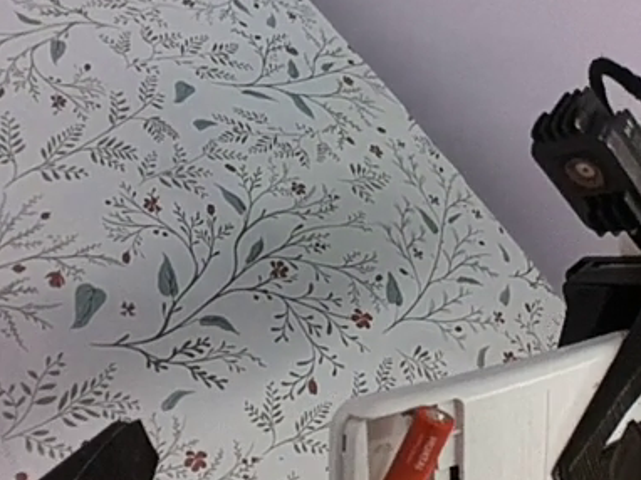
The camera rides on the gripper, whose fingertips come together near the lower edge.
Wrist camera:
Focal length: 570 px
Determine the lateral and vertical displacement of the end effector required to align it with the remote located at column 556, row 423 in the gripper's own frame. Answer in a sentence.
It's 0.055 m to the right and 0.054 m down.

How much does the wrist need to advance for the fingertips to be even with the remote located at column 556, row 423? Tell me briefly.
About 0.052 m, forward only.

